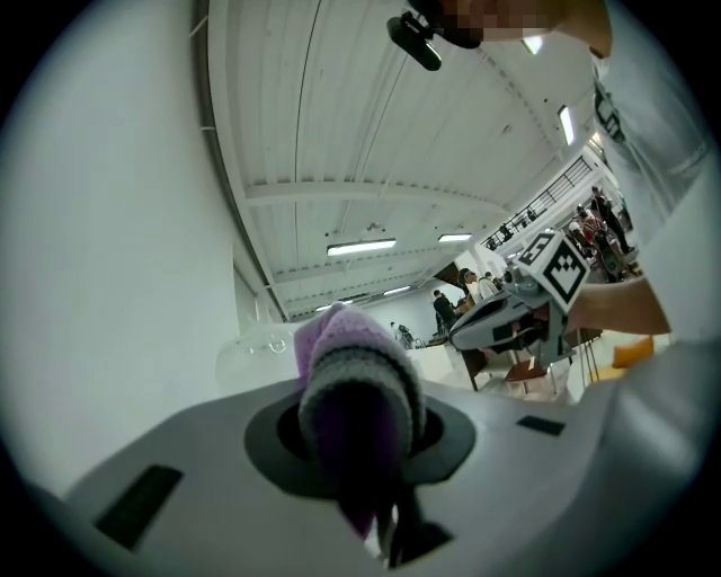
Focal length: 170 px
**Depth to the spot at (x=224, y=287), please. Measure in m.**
1.035 meters.

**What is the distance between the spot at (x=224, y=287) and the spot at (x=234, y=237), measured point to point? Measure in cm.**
79.2 centimeters.

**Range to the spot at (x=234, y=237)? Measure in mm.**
1513 millimeters.

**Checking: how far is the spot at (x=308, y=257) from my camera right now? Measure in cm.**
288.2 centimeters.

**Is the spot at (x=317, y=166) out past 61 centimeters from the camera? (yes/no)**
Yes.

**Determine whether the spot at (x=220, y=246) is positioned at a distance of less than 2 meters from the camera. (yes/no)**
Yes.

